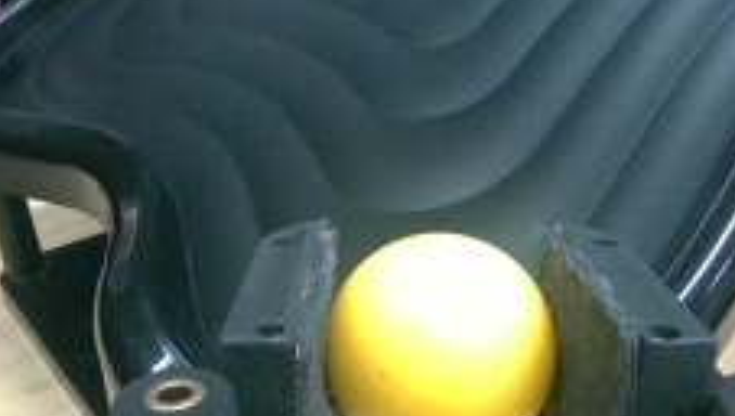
Query: Depth ordering question: the spot at pixel 388,112 in front of the yellow ball @ 440,349 relative to the camera? True or false?
Result: False
Query: Would you say the spot at pixel 687,407 lies more than 0.036 m from where the camera is? True or false?
Result: True
Query: Depth reading at the spot at pixel 417,8, in m? Leave out the unit.
Result: 0.204
Query: Compute the depth of the spot at pixel 447,203 in camera coordinates. Answer in m. Leave out the unit.
Result: 0.159
Query: Distance, the spot at pixel 417,8 to the yellow ball @ 440,349, in m? Leave out the unit.
Result: 0.145
